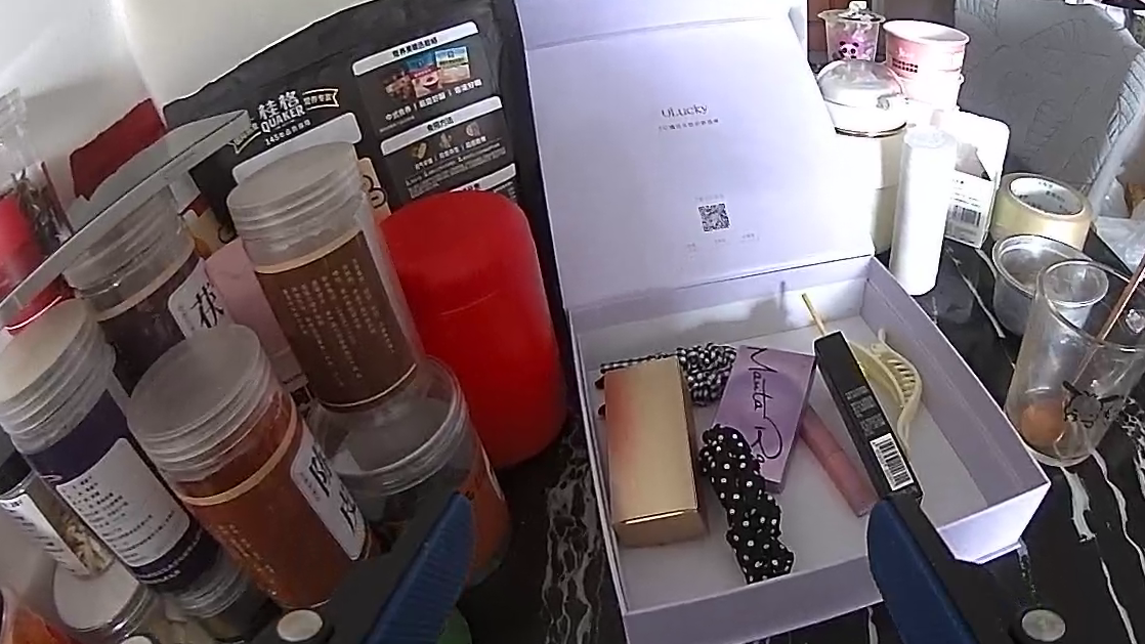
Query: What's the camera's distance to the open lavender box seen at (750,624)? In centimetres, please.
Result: Roughly 27.0 cm.
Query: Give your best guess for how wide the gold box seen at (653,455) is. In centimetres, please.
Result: Roughly 4.7 cm.
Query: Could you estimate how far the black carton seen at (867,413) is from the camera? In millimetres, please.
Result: Roughly 339 mm.
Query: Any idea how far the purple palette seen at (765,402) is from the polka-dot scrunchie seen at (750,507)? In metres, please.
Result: Roughly 0.078 m.
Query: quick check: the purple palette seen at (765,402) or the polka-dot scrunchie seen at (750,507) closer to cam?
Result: The polka-dot scrunchie.
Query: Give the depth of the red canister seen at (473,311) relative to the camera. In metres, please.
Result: Roughly 0.307 m.
